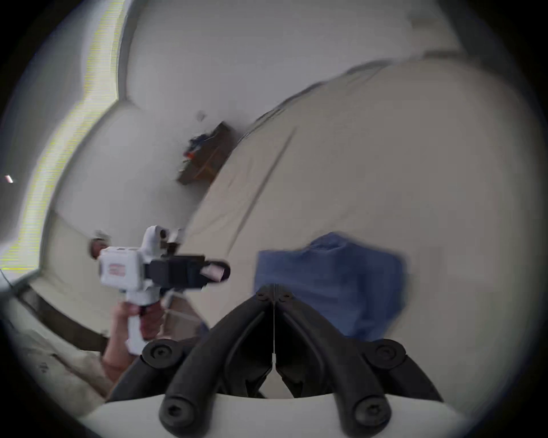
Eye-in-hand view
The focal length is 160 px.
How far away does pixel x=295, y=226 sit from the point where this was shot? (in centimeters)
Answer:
37.2
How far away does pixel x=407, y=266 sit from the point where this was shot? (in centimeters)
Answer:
17.1
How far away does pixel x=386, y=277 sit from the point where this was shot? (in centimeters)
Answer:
18.3
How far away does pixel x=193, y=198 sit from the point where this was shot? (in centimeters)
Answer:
217.6
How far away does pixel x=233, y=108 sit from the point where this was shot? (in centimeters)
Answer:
134.1
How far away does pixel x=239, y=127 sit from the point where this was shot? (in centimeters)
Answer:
157.5
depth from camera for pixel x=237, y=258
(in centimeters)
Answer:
47.6
